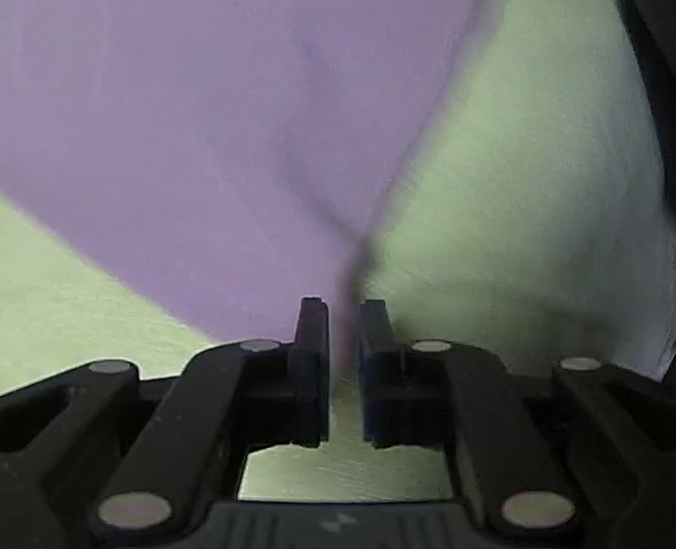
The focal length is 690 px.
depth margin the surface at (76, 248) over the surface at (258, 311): 61 millimetres
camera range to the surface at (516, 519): 64 millimetres
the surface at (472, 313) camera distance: 200 millimetres
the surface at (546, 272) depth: 194 millimetres
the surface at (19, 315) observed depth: 310 millimetres
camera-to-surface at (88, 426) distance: 81 millimetres
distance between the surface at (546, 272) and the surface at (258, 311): 99 millimetres
